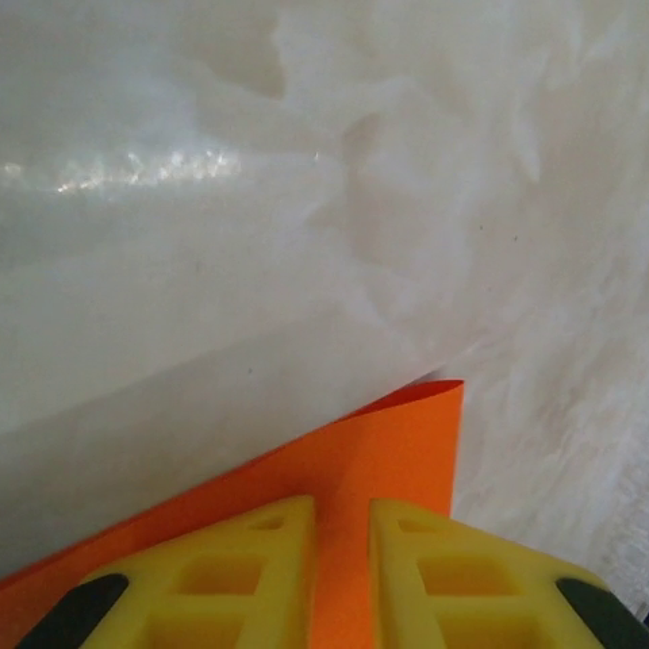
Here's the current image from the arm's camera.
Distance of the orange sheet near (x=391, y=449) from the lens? approx. 10.3 cm
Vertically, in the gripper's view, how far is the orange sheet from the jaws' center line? up by 0.6 cm
